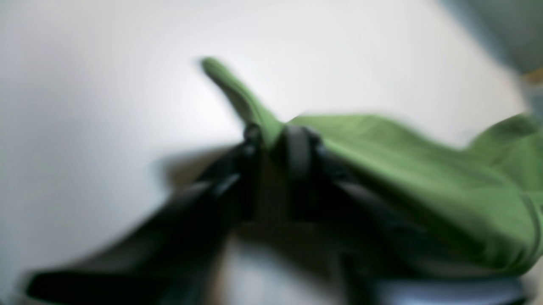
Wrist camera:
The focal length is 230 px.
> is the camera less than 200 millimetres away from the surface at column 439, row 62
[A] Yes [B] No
B
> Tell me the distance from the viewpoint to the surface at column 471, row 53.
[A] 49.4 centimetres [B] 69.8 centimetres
A
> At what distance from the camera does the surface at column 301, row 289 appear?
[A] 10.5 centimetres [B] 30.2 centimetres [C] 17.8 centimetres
C
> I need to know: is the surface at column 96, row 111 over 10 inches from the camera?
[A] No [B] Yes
A
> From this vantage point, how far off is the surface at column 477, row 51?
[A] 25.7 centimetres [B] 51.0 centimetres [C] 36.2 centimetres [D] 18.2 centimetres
B
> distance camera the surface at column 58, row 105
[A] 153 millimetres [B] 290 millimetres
A
